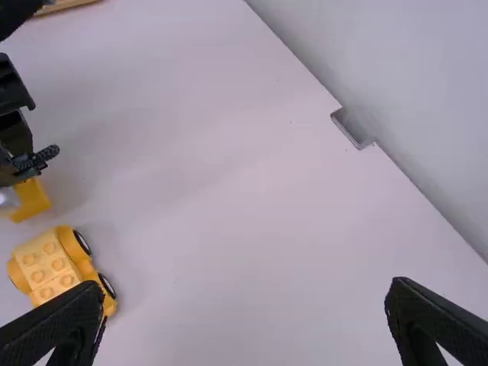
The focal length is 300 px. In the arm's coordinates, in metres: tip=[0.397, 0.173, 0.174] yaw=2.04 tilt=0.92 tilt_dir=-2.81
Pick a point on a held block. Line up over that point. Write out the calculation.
Held block: at (33, 200)
Where the gripper would land: (209, 320)
Error right in the image: about -0.171 m
Error up in the image: about 0.101 m
Image right, in the arm's axes = (cos(yaw), sin(yaw)) = (cos(2.04), sin(2.04)) = (-0.452, 0.892)
Image up, in the arm's axes = (-sin(yaw), cos(yaw)) = (-0.892, -0.452)
Move = error right * image right + error up * image up = -0.171 * (-0.452, 0.892) + 0.101 * (-0.892, -0.452) = (-0.013, -0.198) m
Goal = tip + move = (0.397, 0.173) + (-0.013, -0.198) = (0.384, -0.025) m
Length of the move = sqrt((-0.013)^2 + (-0.198)^2) = 0.198 m
Lined up before moving (within 0.02 m)? 0.198 >= 0.02, so no
